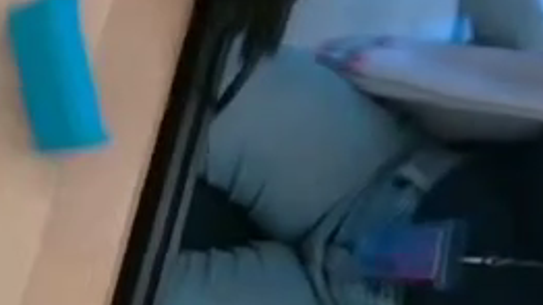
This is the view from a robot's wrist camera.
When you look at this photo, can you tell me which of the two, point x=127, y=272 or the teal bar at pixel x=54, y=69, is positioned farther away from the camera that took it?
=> The more distant is point x=127, y=272.
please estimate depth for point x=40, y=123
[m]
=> About 0.273m from the camera.
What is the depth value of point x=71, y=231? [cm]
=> I'd say 29.4cm.
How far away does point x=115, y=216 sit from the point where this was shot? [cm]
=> 31.5cm.
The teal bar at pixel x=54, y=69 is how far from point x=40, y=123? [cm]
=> Roughly 2.7cm in a straight line.
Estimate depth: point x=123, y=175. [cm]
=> Close to 32.1cm.
